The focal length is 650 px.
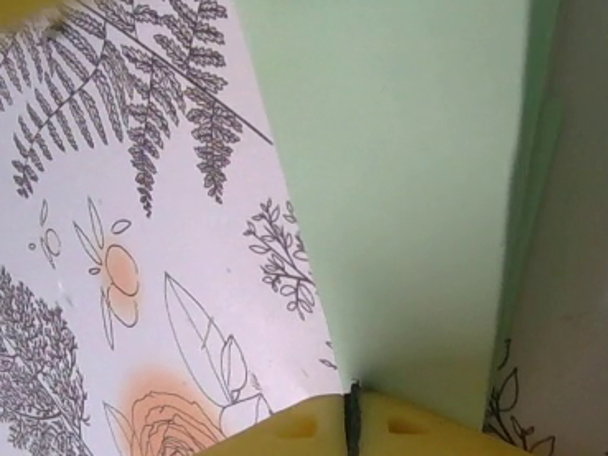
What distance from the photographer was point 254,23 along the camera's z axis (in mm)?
86

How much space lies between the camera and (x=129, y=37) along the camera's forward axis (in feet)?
0.353

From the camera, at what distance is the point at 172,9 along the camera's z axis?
0.099 meters

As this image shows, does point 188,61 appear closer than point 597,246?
No

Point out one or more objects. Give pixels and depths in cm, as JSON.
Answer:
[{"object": "paper", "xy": [389, 84], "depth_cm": 7.5}]

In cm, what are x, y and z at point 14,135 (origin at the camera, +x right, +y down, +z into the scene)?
(-6.3, -2.0, 14.2)

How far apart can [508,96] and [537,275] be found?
0.069 feet

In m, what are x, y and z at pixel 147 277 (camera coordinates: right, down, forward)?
(-0.029, 0.009, 0.124)

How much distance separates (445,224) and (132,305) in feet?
0.247

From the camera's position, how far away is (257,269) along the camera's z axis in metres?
0.103

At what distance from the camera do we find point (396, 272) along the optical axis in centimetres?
8.3

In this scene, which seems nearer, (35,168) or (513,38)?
(513,38)

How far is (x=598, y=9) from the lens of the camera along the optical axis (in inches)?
2.37

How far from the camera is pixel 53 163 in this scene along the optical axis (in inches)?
5.28

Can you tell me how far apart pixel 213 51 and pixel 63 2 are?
0.049 metres

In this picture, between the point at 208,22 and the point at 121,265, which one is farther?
the point at 121,265

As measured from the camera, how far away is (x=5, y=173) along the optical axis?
0.149 meters

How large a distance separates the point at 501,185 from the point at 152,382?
0.089 metres
